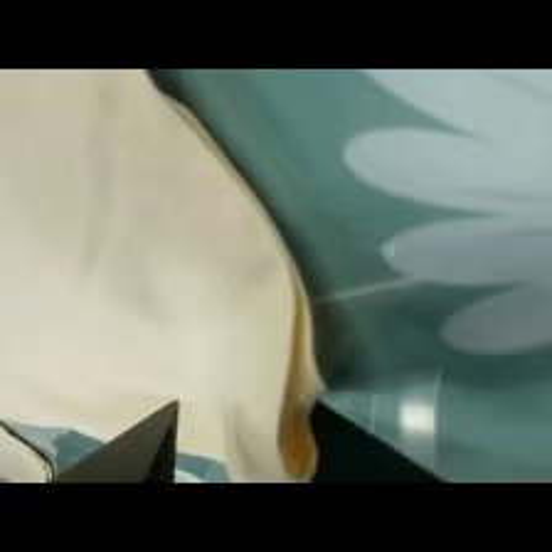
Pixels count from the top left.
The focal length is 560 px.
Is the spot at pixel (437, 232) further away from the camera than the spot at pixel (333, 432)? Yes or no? No.
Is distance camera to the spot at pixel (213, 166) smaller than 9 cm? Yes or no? No.
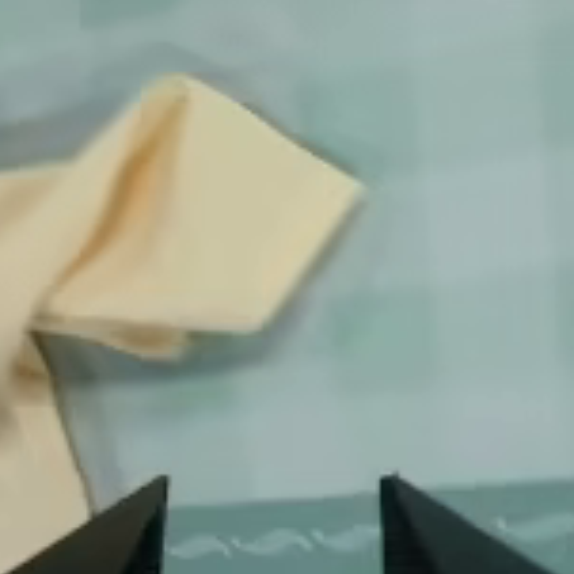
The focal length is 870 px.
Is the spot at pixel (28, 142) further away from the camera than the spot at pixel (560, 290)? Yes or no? Yes.
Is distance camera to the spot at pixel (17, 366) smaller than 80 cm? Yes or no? Yes.
